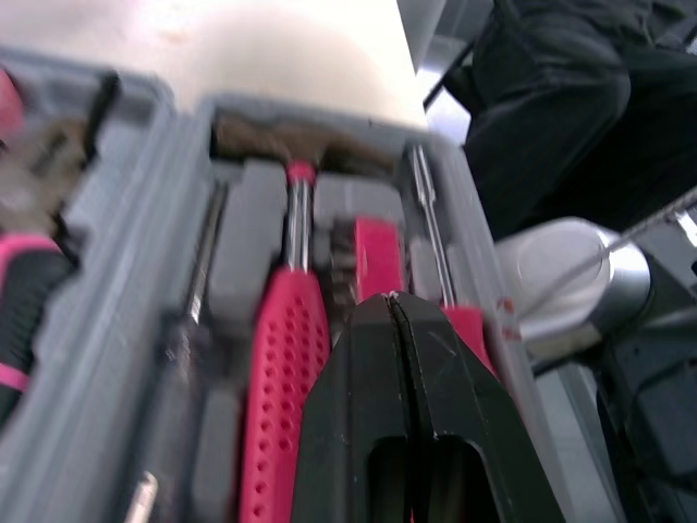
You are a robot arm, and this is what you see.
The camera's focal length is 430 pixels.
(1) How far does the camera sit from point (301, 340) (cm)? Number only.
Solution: 11.8
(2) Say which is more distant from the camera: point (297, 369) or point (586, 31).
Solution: point (586, 31)
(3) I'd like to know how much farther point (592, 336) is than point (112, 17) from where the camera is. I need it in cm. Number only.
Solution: 5.5
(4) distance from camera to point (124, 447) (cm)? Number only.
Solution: 9.4
